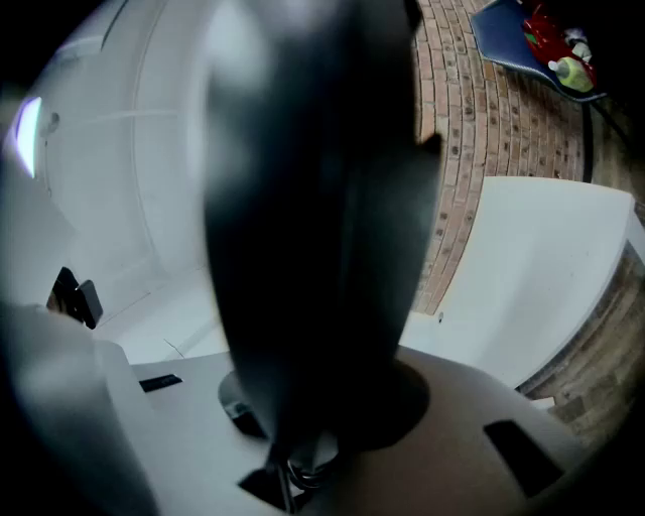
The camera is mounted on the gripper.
Which is farther out, the point at [432, 285] or the point at [466, 225]? Format: JSON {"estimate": "point at [432, 285]"}
How much distance lies between the point at [432, 285] and the point at [466, 225], point to point, in inches? Format: JSON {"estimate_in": 8.5}
